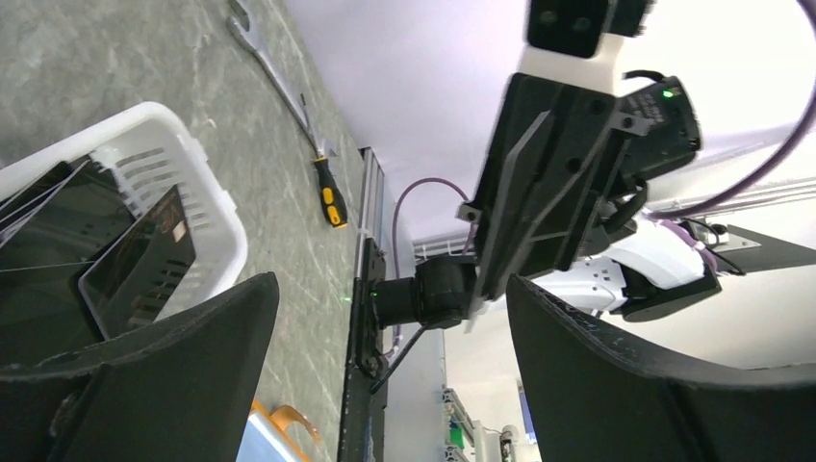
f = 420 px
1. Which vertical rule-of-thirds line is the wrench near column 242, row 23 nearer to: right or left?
left
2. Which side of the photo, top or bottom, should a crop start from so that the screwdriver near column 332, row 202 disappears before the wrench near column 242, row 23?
bottom
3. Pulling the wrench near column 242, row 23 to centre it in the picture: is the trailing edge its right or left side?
left
